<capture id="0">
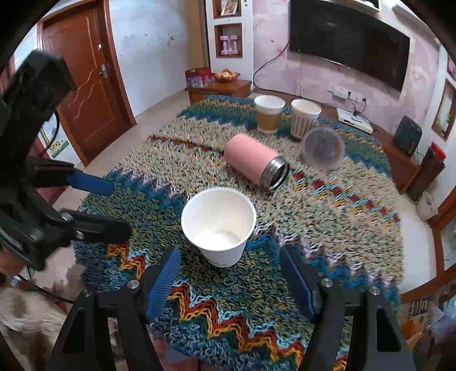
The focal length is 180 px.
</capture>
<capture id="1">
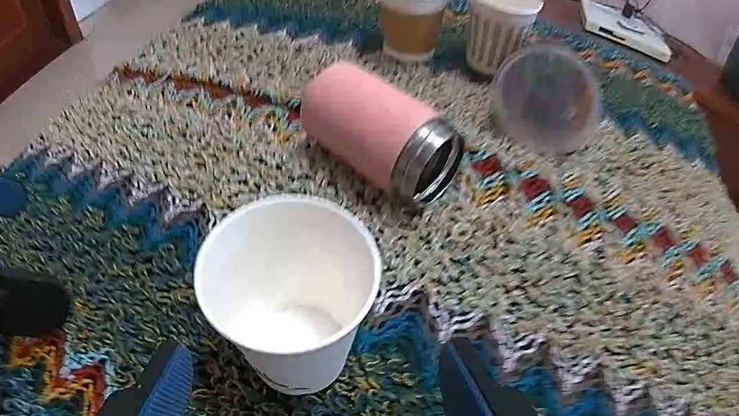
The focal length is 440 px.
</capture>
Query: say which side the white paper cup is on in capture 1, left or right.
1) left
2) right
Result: 2)
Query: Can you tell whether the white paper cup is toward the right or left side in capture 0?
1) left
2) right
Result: 2)
